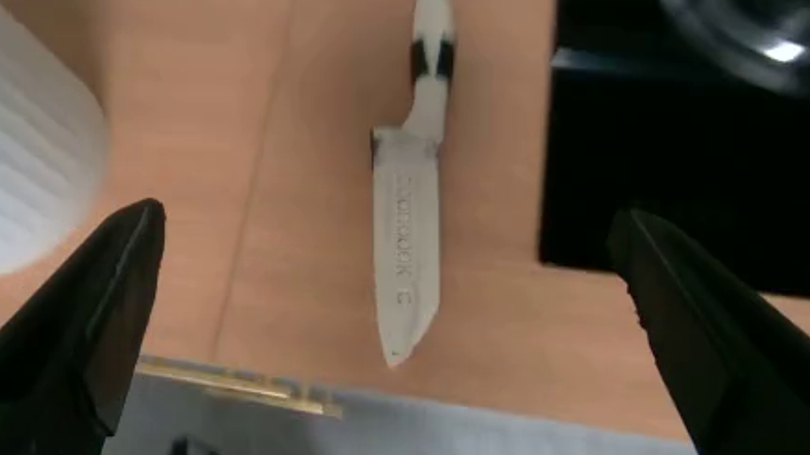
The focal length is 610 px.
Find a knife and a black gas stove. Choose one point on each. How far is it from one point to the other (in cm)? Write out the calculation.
Knife: at (405, 145), depth ≈ 41.0 cm
Black gas stove: at (790, 178), depth ≈ 39.4 cm
Difference in the image plane ≈ 25.2 cm
Depth difference = 41.0 - 39.4 = 1.6 cm
Total distance = sqrt(difference in the image plane^2 + depth difference^2) = sqrt(25.2^2 + 1.6^2) = 25.3 cm
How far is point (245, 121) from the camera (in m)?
0.443
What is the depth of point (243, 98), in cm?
44.9
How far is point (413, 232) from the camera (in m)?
0.392
